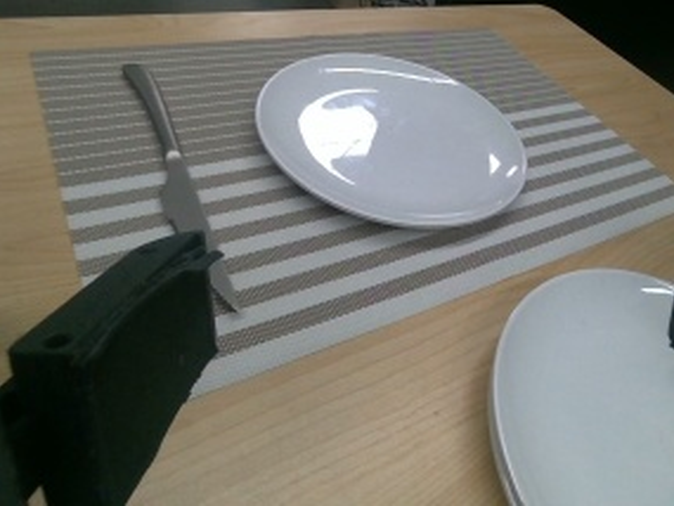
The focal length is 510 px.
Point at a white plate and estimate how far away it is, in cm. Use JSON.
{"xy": [384, 133], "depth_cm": 39.2}
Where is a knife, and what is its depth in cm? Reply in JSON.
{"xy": [178, 195], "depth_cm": 30.1}
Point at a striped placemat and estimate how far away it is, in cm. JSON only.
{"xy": [339, 275], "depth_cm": 29.2}
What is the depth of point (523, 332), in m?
0.269
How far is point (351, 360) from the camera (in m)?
0.258
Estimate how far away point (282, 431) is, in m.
0.226
